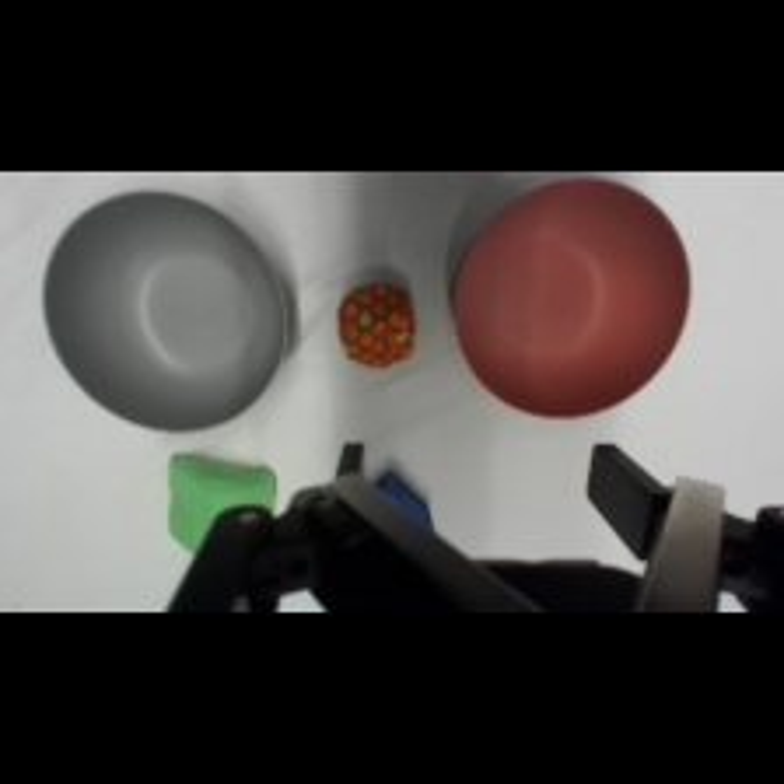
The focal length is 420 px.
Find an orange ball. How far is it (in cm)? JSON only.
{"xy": [376, 323], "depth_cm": 31.8}
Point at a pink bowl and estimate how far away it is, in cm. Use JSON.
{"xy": [568, 295], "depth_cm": 36.5}
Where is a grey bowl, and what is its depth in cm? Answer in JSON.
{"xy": [162, 309], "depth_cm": 36.3}
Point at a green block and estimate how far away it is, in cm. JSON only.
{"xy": [218, 491], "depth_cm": 36.3}
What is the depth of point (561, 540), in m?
0.430
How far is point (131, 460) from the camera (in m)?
0.398
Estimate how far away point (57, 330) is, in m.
0.314
